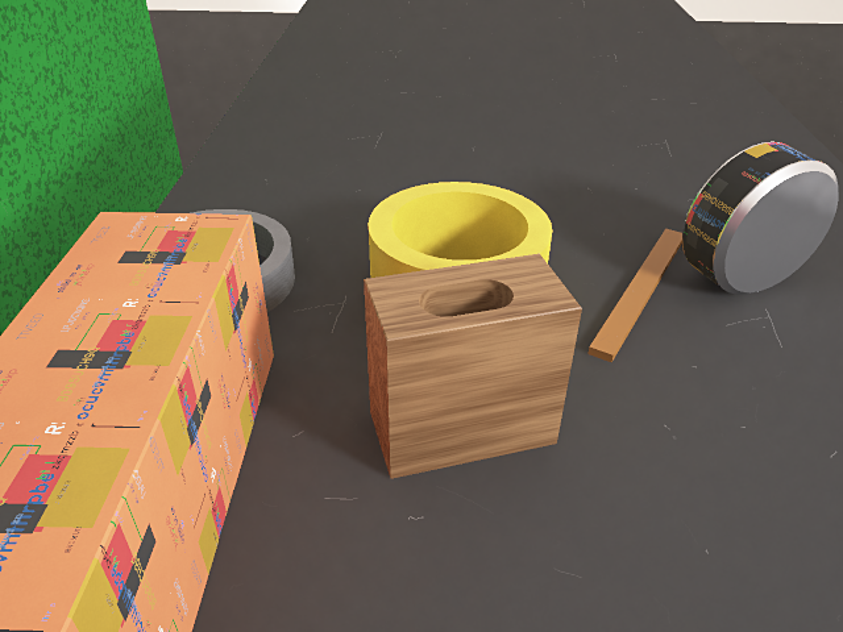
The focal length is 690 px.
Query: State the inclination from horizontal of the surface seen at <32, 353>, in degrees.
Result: about 0 deg
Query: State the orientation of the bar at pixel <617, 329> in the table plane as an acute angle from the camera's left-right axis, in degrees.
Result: about 59 deg
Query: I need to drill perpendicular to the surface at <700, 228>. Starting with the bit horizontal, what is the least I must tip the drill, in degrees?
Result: about 4 deg
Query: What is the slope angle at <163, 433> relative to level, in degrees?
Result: about 90 deg
